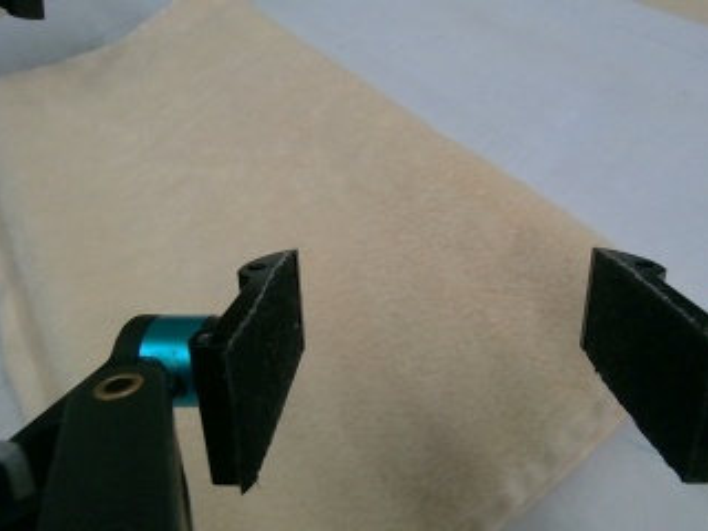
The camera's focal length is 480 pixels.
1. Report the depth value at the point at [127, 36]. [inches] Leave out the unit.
14.8
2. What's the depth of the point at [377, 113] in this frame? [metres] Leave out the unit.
0.254
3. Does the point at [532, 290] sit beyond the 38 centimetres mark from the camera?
nope
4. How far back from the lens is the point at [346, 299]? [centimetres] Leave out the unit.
19.2
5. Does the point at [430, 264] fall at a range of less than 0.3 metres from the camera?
yep
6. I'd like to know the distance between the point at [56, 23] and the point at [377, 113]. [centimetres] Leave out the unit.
33.6
